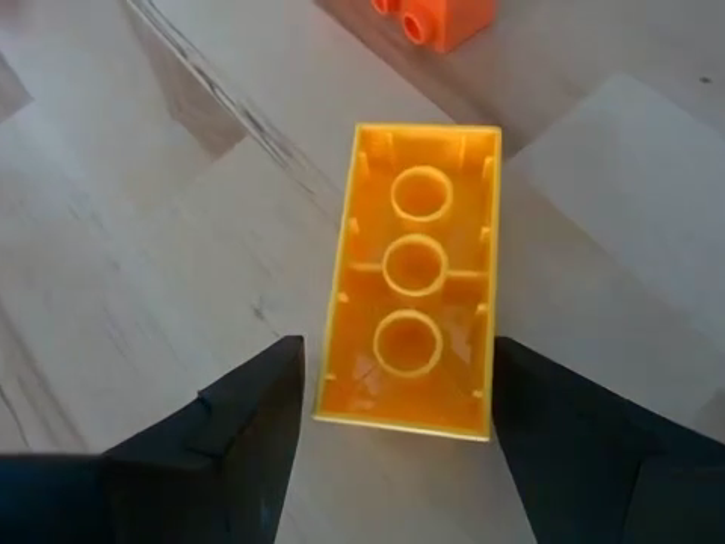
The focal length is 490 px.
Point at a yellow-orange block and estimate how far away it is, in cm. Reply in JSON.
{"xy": [405, 380], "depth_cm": 9.2}
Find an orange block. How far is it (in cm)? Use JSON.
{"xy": [435, 24], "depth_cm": 13.5}
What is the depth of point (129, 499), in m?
0.036
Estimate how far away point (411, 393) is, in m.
0.092
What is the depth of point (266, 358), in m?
0.091
